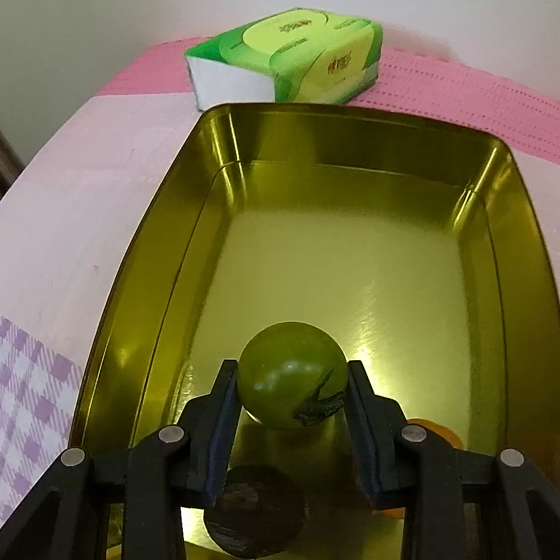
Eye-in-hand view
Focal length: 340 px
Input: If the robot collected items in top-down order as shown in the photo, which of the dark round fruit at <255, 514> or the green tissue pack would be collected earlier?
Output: the green tissue pack
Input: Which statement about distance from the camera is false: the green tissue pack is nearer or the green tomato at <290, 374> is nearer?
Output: the green tissue pack is nearer
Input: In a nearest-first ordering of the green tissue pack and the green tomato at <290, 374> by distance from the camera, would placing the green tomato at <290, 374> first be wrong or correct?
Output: correct
